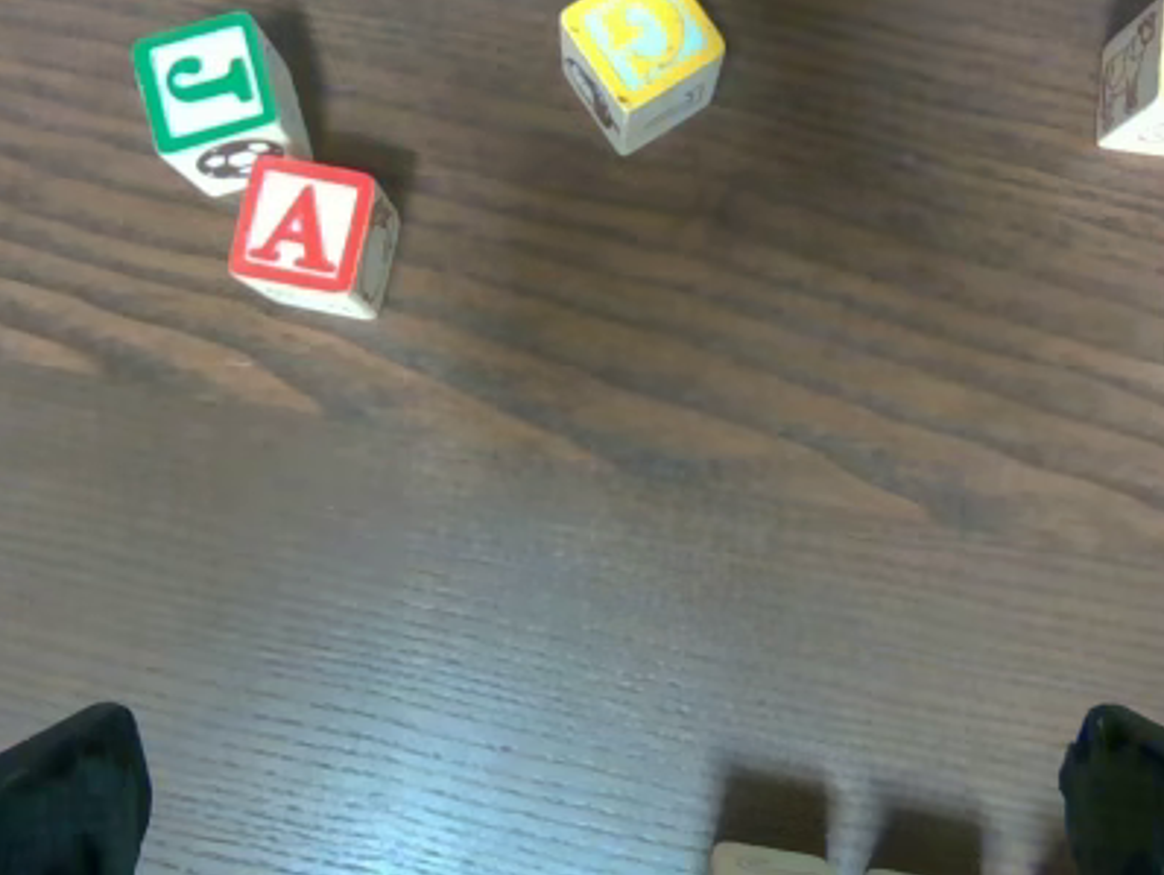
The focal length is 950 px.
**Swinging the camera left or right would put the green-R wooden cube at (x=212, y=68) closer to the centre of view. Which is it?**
left

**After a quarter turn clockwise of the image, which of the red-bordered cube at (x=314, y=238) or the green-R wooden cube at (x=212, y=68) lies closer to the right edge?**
the green-R wooden cube

